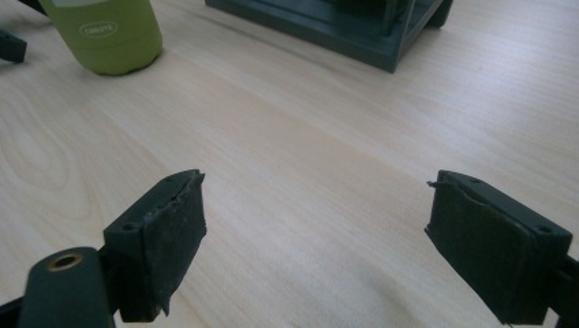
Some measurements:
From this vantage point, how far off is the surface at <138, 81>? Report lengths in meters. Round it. Depth: 0.23 m.
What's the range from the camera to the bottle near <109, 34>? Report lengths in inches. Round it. Roughly 8 in from the viewpoint.
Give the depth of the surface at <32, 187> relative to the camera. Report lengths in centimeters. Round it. It's about 17 cm away.
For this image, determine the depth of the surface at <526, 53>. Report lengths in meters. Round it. It's roughly 0.24 m from the lens.
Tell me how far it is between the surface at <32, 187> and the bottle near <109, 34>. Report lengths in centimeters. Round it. Looks like 12 cm.
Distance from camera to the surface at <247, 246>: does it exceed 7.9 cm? yes
